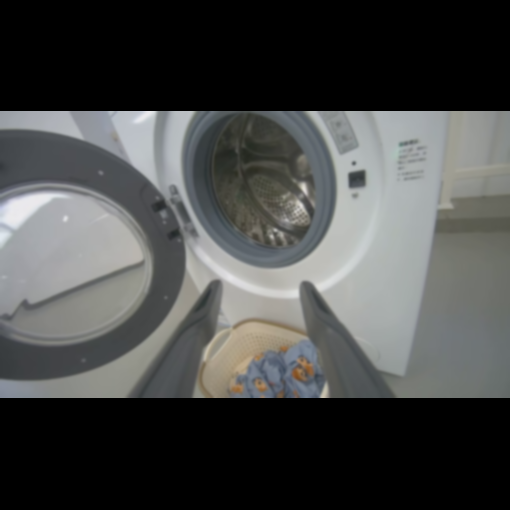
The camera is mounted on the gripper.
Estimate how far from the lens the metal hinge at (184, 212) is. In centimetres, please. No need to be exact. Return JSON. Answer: {"estimate_cm": 49}
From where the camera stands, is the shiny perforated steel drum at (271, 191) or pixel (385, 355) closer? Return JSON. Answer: {"estimate": "pixel (385, 355)"}
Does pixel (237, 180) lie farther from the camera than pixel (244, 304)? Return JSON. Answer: {"estimate": true}
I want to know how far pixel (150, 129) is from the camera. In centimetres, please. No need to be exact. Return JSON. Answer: {"estimate_cm": 39}
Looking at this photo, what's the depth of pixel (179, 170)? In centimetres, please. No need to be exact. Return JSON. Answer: {"estimate_cm": 43}
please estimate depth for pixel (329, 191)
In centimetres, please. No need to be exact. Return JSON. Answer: {"estimate_cm": 30}
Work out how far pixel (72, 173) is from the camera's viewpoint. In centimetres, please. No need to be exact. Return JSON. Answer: {"estimate_cm": 34}
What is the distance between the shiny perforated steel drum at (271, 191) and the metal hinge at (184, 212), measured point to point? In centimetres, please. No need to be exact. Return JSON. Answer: {"estimate_cm": 34}
